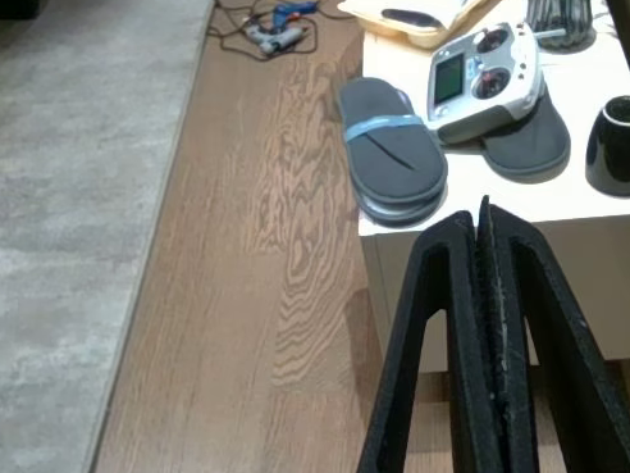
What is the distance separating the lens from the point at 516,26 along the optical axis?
1.084 m

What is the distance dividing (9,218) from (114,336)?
1.394ft

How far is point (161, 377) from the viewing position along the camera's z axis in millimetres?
1399

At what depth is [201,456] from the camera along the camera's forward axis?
1279mm

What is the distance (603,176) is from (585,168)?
0.030 m

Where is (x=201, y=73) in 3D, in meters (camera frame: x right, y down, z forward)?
(-0.260, -0.381, 1.986)

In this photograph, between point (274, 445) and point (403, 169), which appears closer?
point (403, 169)

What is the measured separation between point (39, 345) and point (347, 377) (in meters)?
0.550

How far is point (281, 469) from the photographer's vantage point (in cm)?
124.0

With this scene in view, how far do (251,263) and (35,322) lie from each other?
393 mm

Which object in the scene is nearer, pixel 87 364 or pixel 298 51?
pixel 87 364

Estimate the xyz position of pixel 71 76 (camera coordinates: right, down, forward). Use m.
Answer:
(-0.574, -0.381, 2.055)

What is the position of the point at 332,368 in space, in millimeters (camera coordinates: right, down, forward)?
(29, 213, 1350)

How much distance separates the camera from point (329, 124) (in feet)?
5.844

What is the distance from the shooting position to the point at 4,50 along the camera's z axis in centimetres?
217.3

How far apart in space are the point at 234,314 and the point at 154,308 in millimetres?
151

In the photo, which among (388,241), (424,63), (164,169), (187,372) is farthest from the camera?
(164,169)

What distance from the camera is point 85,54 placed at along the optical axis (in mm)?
2110

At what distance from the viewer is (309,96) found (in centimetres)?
186.5

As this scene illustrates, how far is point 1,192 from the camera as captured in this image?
1.794m

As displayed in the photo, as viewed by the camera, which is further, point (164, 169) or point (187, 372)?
point (164, 169)

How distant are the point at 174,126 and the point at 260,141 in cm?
20.8

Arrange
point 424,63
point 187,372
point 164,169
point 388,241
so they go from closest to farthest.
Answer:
point 388,241 → point 424,63 → point 187,372 → point 164,169
